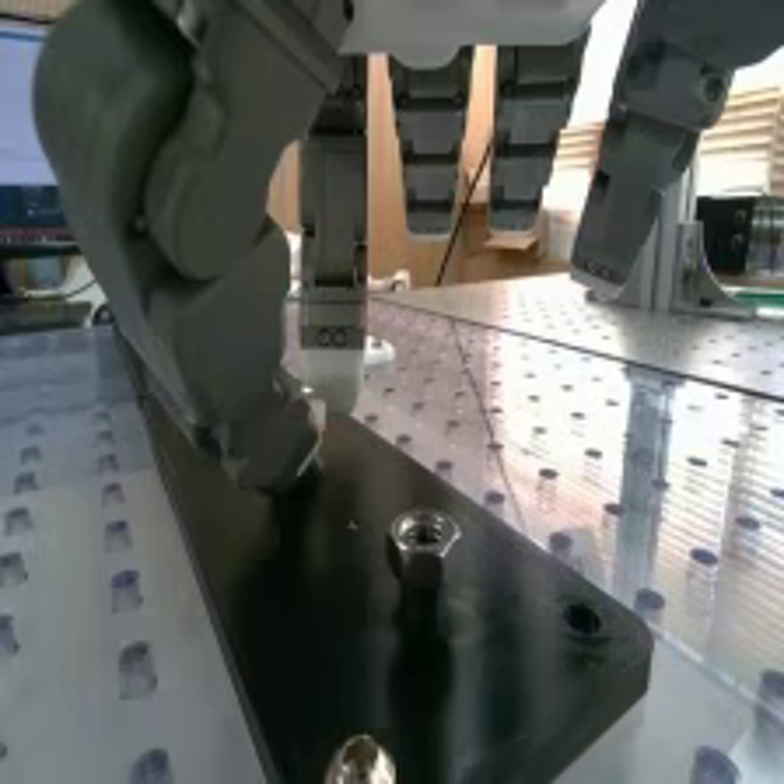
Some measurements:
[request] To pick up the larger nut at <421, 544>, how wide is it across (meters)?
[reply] 0.011 meters, roughly.
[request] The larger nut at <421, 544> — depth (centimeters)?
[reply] Around 9.4 centimeters.
